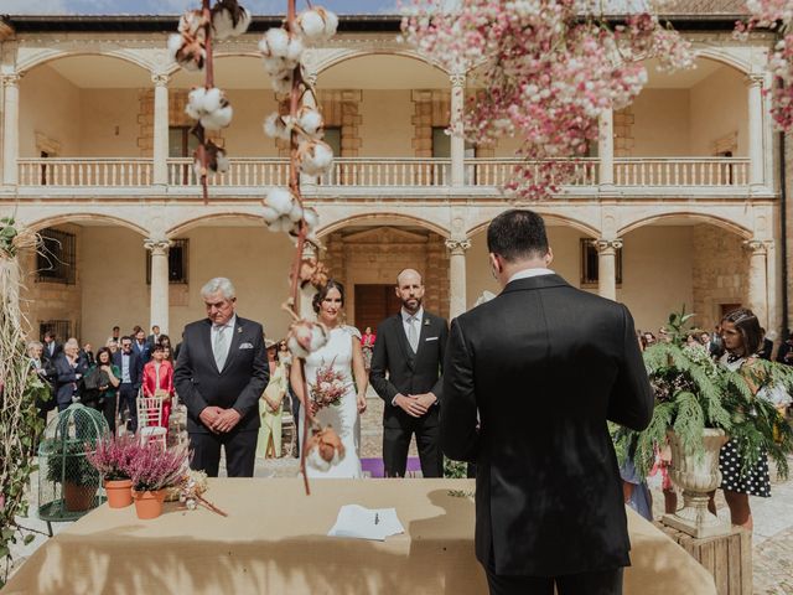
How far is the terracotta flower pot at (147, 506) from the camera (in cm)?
267.2
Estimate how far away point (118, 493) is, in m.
2.805
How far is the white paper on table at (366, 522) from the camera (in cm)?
252.5
